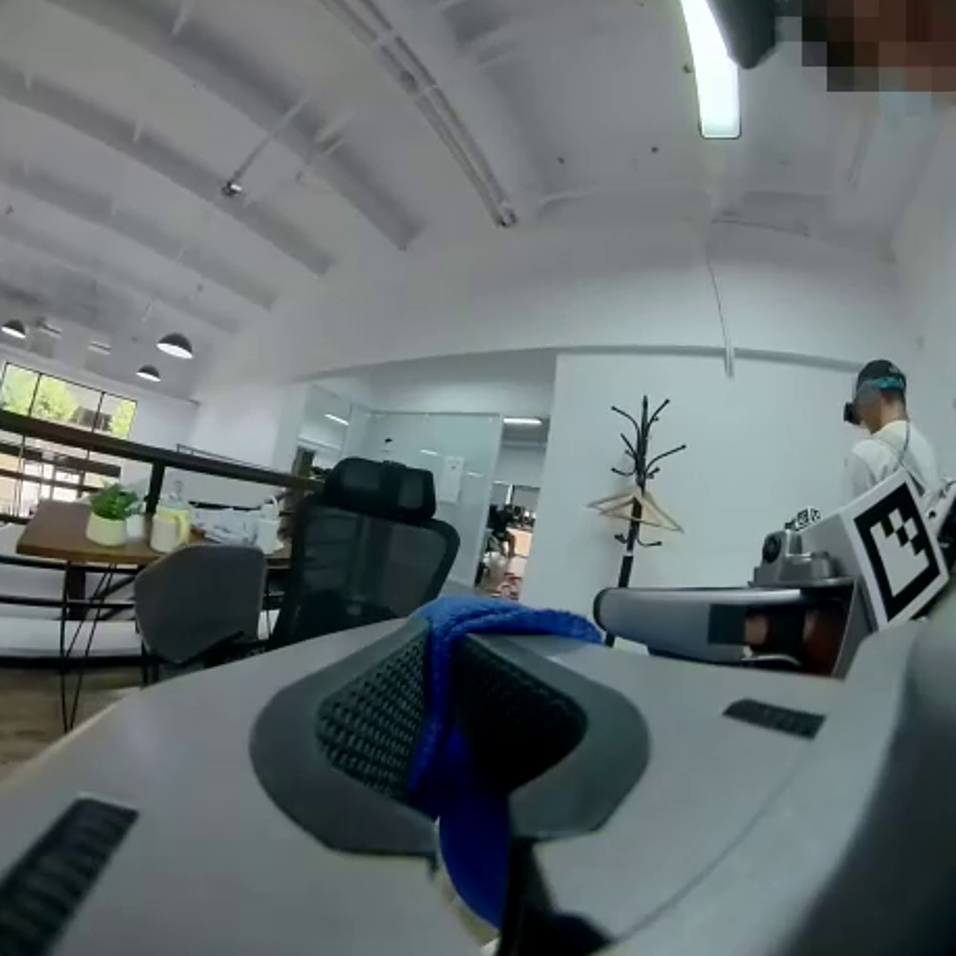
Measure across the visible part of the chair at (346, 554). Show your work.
Actual size ≈ 49.4 cm
Edge pixels: (291, 544), (447, 572)
Size in pixels = √((447 − 291)² + (572 − 544)²) = 158 px
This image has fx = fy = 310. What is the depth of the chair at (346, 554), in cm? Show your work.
Distance = focal length × actual size / size in pixels = 310 × 49.4 / 158 = 96.9 cm
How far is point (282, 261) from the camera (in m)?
3.48
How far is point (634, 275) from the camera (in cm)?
167.4
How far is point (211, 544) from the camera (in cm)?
77.9
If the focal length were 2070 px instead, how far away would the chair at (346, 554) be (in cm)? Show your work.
Distance = focal length × actual size / size in pixels = 2070 × 49.4 / 158 = 647.2 cm
